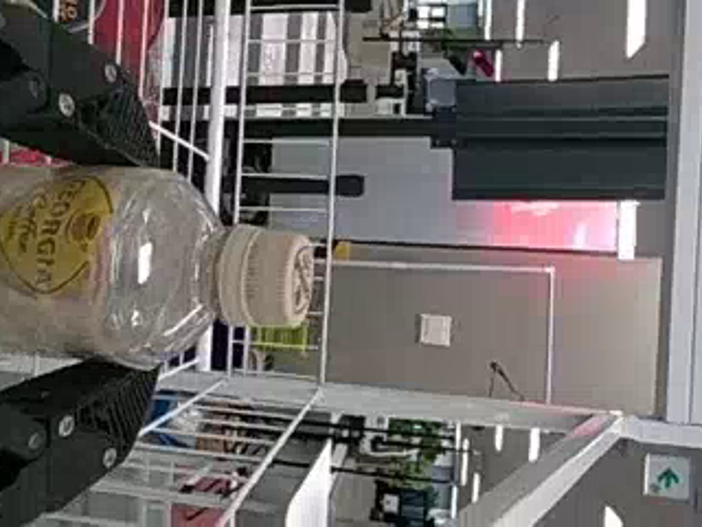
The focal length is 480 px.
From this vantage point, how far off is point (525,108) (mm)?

1314 millimeters

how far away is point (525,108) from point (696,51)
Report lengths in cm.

104.6 centimeters

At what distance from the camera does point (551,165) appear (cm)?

131.8 centimeters

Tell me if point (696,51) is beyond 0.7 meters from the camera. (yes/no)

No

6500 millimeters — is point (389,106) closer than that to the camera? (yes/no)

No

